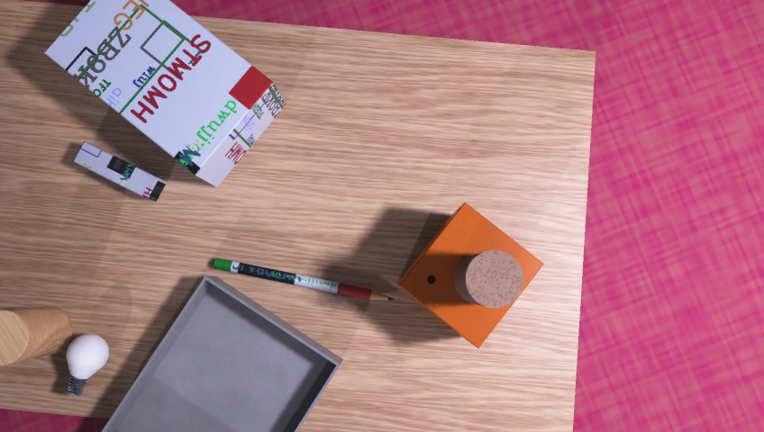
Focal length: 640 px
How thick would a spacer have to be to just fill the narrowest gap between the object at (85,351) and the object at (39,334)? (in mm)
7 mm
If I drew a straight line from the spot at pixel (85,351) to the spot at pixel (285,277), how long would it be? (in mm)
137 mm
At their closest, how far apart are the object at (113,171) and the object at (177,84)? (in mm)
19 mm
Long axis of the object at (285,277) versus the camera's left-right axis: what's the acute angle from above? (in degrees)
11°
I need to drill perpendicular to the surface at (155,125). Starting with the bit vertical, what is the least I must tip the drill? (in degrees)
0°
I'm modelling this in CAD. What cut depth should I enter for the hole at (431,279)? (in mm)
10 mm
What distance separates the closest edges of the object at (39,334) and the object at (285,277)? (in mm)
106 mm
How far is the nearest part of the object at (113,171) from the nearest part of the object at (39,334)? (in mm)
96 mm
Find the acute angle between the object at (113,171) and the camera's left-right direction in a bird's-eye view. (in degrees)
26°
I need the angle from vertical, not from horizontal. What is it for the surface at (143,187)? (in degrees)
90°
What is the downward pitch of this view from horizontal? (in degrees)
84°
